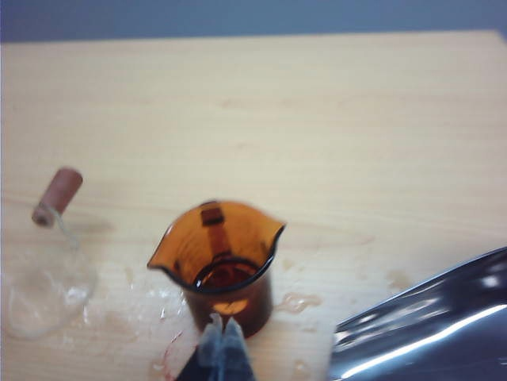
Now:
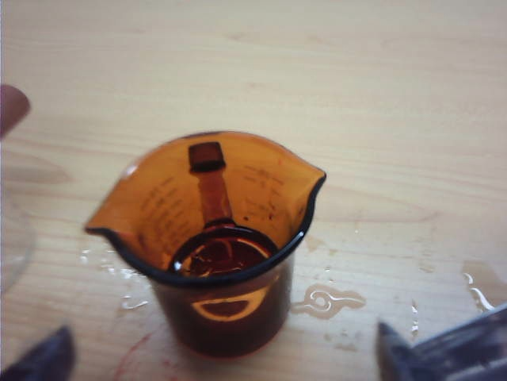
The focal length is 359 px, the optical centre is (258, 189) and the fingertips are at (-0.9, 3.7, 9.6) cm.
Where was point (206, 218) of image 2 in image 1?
[213, 253]
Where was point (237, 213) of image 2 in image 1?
[233, 248]
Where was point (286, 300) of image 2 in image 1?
[269, 302]
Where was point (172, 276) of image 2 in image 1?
[197, 288]
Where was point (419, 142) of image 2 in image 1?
[363, 186]
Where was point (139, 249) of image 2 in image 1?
[177, 274]
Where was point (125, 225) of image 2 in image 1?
[168, 261]
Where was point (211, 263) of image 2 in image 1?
[219, 280]
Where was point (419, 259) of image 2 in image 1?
[358, 271]
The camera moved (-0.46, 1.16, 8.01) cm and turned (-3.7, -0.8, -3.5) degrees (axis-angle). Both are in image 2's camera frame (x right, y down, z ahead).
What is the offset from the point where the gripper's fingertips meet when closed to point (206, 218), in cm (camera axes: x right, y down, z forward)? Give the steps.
Match in image 1: (213, 253)
Lens distortion: small
Without the rotation = (213, 253) rotated by (3.7, 0.8, 3.5) degrees = (215, 227)
Parallax in x = 215 - 206 = 9 px, too small to triangulate
Depth ≈ 14.6 cm
Right of the camera = (x - centre x) × depth / focal length = (206 - 258) × 14.6 / 359 = -2.1 cm
Down from the camera = (y - centre y) × depth / focal length = (218 - 189) × 14.6 / 359 = 1.2 cm
Offset = (right, down, depth) - fingertips = (-2.1, 1.2, 14.6) - (-0.9, 3.7, 9.6) = (-1.2, -2.5, 5.0) cm
Between the fingers? no
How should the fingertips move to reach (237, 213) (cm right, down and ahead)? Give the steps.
Match in image 1: (233, 248)
Lens distortion: small
Without the rotation = (233, 248) rotated by (3.7, 0.8, 3.5) degrees = (235, 223)
Parallax in y = 223 - 213 = 10 px
Pixels from centre = 223 - 189 = 34 px
Depth = (focal length × move down - pixels from centre × move ahead) / parallax = (359 × 1.16 - 34 × 8.01) / 10 = (416.44 - 272.34) / 10 = 144.1 / 10 = 14.4 cm
Right of the camera = (x - centre x) × depth / focal length = (237 - 258) × 14.4 / 359 = -0.8 cm
Down from the camera = (y - centre y) × depth / focal length = (213 - 189) × 14.4 / 359 = 1.0 cm
Offset = (right, down, depth) - fingertips = (-0.8, 1.0, 14.4) - (-0.9, 3.7, 9.6) = (0.1, -2.7, 4.8) cm
Between the fingers? no
